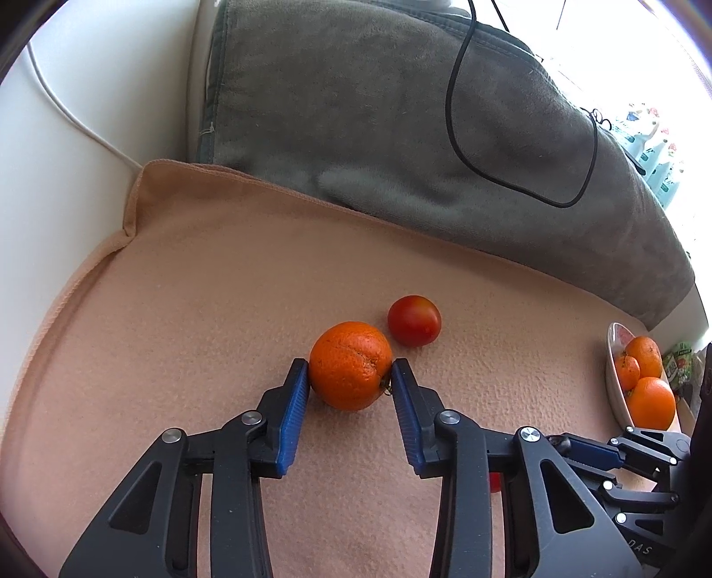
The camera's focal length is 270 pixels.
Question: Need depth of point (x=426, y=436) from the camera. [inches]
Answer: It's roughly 2.8 in from the lens.

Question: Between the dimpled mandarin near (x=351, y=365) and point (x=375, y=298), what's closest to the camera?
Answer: It looks like the dimpled mandarin near (x=351, y=365) is nearer.

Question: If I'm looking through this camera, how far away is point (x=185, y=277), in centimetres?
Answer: Approximately 15.0 cm.

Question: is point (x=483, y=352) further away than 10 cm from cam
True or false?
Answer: true

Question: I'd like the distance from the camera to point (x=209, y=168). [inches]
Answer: It's about 6.7 in away.

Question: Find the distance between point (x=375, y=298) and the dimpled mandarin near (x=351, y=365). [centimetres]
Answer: 8.2 cm

